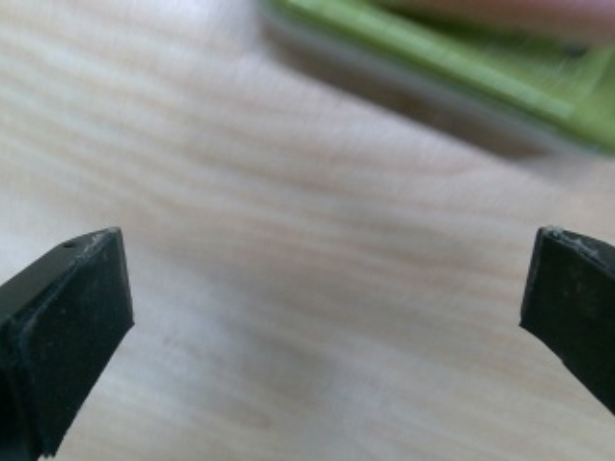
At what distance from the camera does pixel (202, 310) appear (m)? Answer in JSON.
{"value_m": 0.144}

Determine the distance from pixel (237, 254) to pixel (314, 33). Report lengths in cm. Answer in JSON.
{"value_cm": 7.3}

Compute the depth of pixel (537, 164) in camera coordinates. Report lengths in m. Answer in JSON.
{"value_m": 0.131}

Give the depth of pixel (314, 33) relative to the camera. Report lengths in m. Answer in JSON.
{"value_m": 0.123}

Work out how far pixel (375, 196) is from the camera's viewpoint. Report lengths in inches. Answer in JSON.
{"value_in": 5.3}

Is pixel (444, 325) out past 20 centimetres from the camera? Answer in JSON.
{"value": false}

